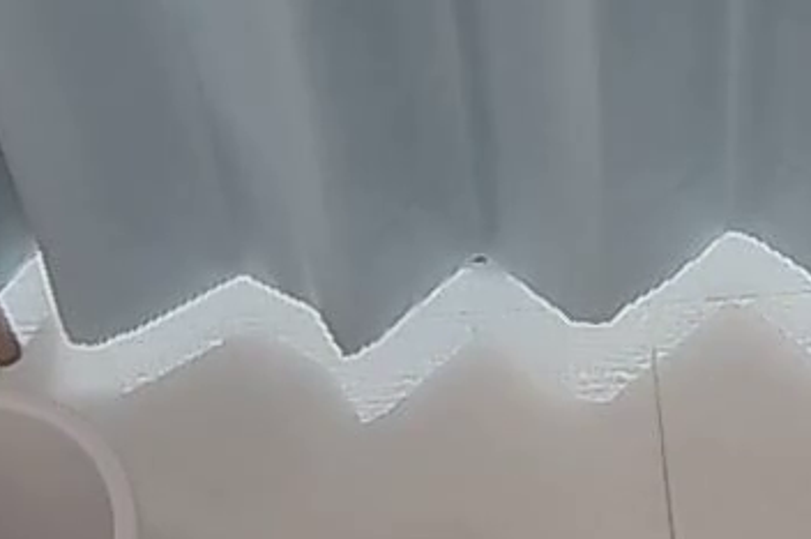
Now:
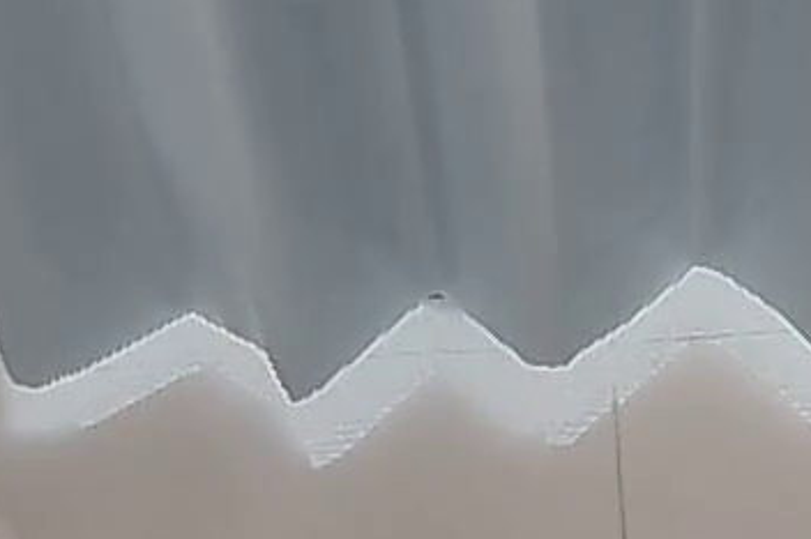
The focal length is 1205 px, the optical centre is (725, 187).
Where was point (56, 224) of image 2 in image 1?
[116, 187]
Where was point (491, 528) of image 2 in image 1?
[538, 476]
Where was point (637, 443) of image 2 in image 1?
[674, 399]
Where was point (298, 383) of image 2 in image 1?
[349, 340]
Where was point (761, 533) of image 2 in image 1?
[796, 480]
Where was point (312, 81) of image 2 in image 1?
[371, 48]
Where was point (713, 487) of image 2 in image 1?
[749, 438]
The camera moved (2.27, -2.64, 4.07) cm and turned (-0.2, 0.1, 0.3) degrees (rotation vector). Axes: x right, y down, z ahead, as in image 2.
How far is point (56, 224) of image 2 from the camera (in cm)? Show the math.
Same point in image 1: (116, 187)
Lens distortion: too large to triangulate
Estimated depth ≈ 75.7 cm
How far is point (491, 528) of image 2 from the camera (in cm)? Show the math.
Same point in image 1: (538, 476)
Lens distortion: too large to triangulate
Estimated depth ≈ 73.3 cm
